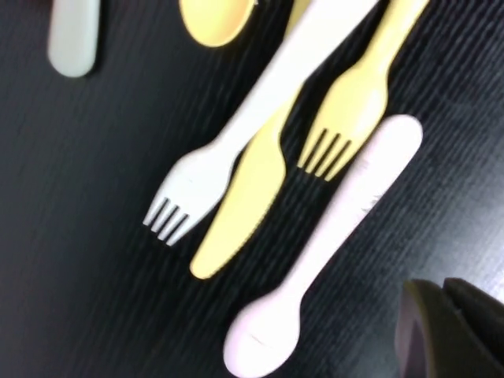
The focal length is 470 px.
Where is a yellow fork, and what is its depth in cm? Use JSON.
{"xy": [352, 109], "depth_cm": 21.6}
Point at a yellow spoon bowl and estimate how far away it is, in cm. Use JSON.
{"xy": [214, 21], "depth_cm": 20.1}
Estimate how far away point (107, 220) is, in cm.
24.5
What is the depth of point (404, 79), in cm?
21.7
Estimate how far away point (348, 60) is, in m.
0.214
